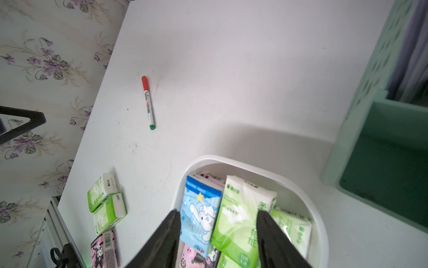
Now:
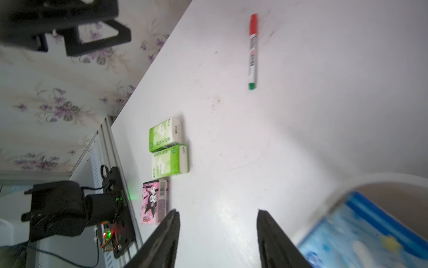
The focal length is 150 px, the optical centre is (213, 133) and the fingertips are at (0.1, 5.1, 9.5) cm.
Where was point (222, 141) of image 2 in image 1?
[144, 176]
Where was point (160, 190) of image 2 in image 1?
[106, 242]
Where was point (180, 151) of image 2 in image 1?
[114, 200]
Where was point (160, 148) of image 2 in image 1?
[98, 205]
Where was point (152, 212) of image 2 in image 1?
[100, 265]
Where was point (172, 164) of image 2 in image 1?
[108, 213]
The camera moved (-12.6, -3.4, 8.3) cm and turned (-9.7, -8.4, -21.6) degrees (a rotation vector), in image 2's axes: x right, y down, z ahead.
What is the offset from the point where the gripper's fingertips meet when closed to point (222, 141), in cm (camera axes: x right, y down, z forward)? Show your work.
In image 1: (144, 176)
Lens distortion: small
With the camera's turn undone = (144, 176) rotated by (9.7, 8.4, 21.6) degrees = (164, 126)
Disparity in x = 164 - 222 = -58 px
Pixels from centre = 164 - 213 = -49 px
Depth = (focal length · move right - pixels from centre · move ahead) / disparity = (150 · (-12.6) - (-49) · 8.3) / (-58) = (-1890 - (-406.7)) / (-58) = -1483.3 / (-58) = 25.6 cm
Right of the camera ≈ 1.5 cm
Down from the camera ≈ 1.2 cm
From the fingertips = (right, down, depth) - fingertips = (1.5, 1.2, 25.6) - (0.1, 5.1, 9.5) = (1.4, -3.9, 16.1) cm
Would the fingertips close on that exact spot? no
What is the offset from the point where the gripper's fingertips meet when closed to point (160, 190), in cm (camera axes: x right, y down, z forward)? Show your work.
In image 1: (106, 242)
Lens distortion: small
With the camera's turn undone = (106, 242) rotated by (9.7, 8.4, 21.6) degrees = (120, 166)
Disparity in x = 120 - 160 = -40 px
Pixels from centre = 120 - 213 = -93 px
Depth = (focal length · move right - pixels from centre · move ahead) / disparity = (150 · (-12.6) - (-93) · 8.3) / (-40) = (-1890 - (-771.9)) / (-40) = -1118.1 / (-40) = 28.0 cm
Right of the camera ≈ -9.9 cm
Down from the camera ≈ 9.9 cm
From the fingertips = (right, down, depth) - fingertips = (-9.9, 9.9, 28.0) - (0.1, 5.1, 9.5) = (-10.0, 4.8, 18.5) cm
Would the fingertips close on that exact spot? no
